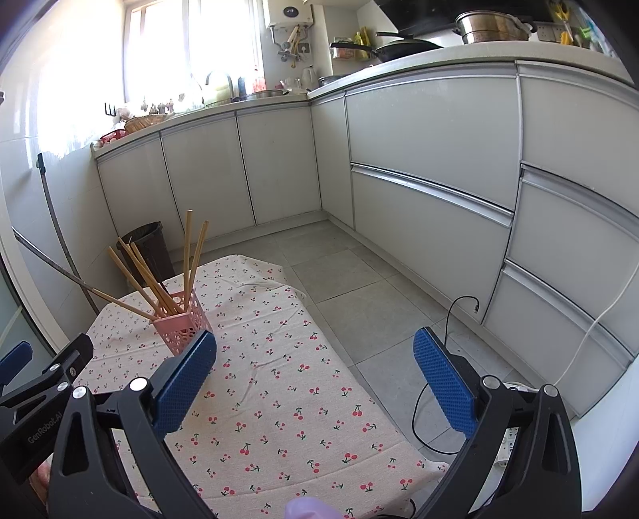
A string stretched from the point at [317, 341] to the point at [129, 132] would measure 144cm.
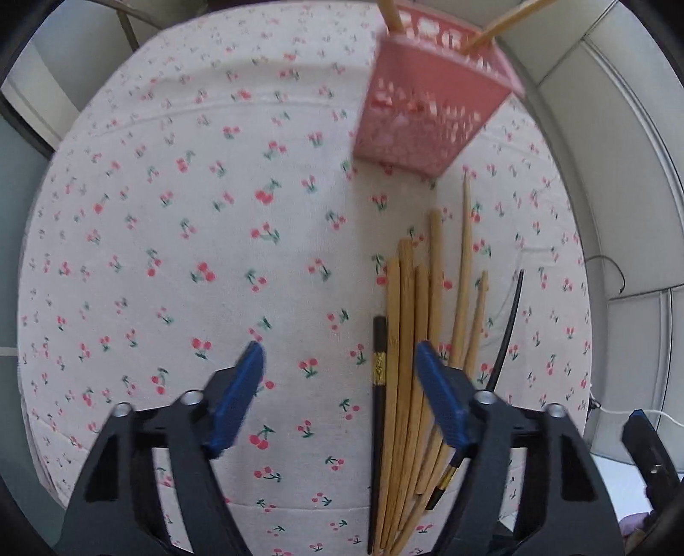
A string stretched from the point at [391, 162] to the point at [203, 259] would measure 14cm.
